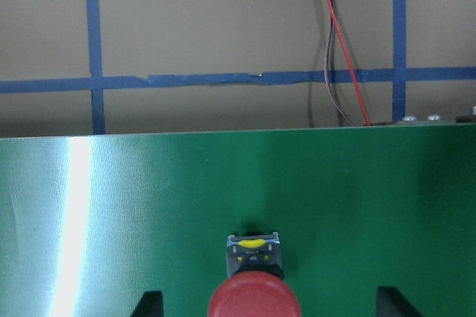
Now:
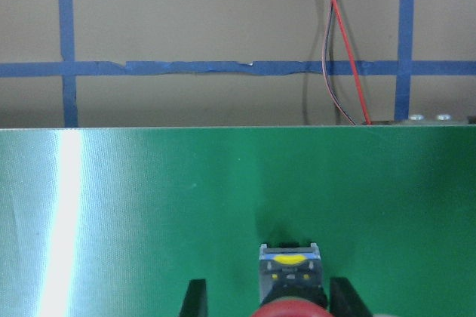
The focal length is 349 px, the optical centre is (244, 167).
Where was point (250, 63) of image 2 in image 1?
[260, 74]
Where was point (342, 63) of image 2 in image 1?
[343, 72]
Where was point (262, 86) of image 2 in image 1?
[270, 94]
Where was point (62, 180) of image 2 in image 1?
[97, 180]
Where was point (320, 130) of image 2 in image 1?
[323, 131]
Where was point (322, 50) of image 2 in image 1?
[324, 61]
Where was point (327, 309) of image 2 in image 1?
on the gripper
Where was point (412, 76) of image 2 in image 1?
[407, 82]
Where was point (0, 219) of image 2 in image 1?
[43, 216]
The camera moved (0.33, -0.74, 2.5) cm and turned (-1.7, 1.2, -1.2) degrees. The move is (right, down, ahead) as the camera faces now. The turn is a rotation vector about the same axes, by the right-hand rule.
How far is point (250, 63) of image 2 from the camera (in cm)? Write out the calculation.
In image 1: (260, 74)
Lens distortion: small
With the camera's turn undone = (260, 74) rotated by (1.7, -1.2, 1.2) degrees = (255, 63)
Disparity in x = 255 - 250 = 5 px, too small to triangulate
Estimated depth ≈ 24.5 cm
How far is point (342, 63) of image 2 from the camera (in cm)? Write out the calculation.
In image 1: (343, 72)
Lens distortion: small
With the camera's turn undone = (343, 72) rotated by (1.7, -1.2, 1.2) degrees = (338, 63)
Disparity in x = 338 - 342 = -4 px, too small to triangulate
Estimated depth ≈ 24.4 cm
